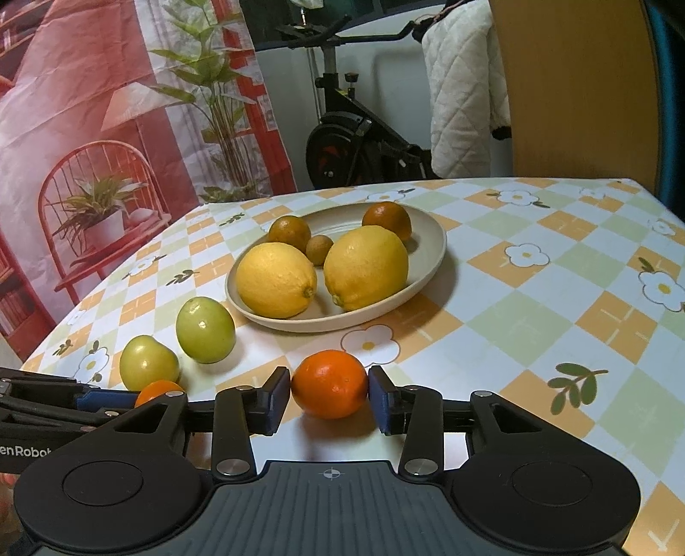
<question>Would you say the exercise bike at (364, 140) or the spot at (87, 401) is farther from the camera?</question>
<answer>the exercise bike at (364, 140)</answer>
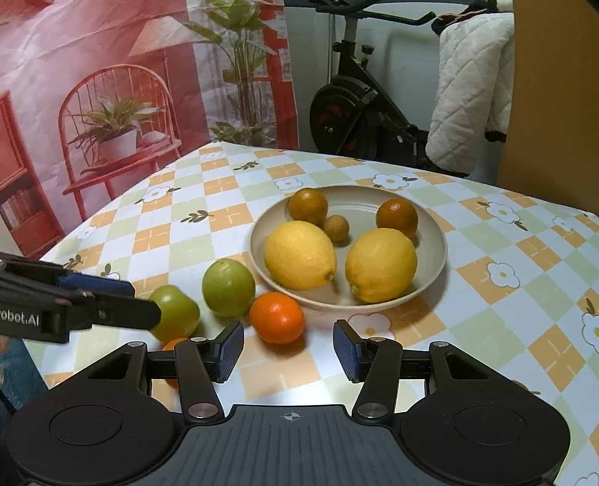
<question>Would you say the spot at (356, 51) or the round beige plate at (441, 256) is farther from the camera?</question>
<answer>the spot at (356, 51)</answer>
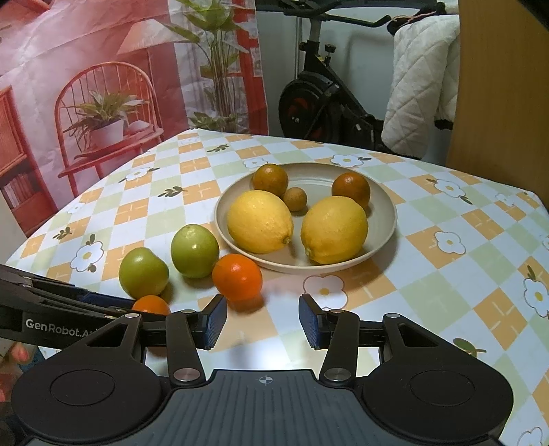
<question>Would you say the spot at (217, 310) or the plate at (388, 206) is farther from the camera?</question>
<answer>the plate at (388, 206)</answer>
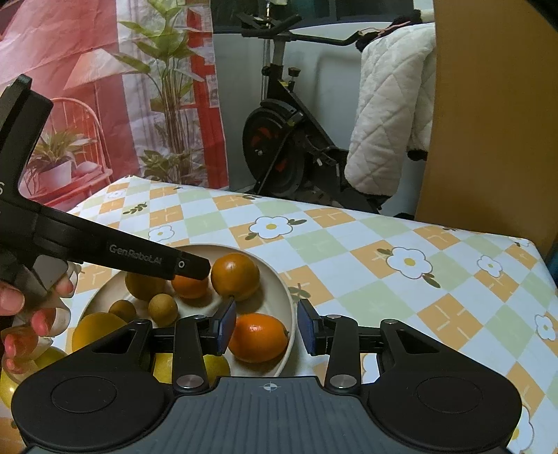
<question>Would you say the cream plate at (279, 290) or the spot at (243, 78) is farther from the camera?</question>
<answer>the spot at (243, 78)</answer>
